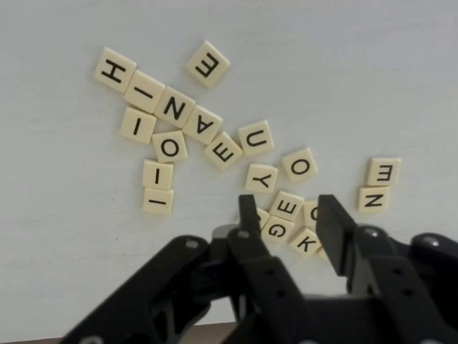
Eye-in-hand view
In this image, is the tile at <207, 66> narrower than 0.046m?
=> yes
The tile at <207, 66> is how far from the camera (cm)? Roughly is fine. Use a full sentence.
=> From where the picture was taken, the tile at <207, 66> is about 19cm away.
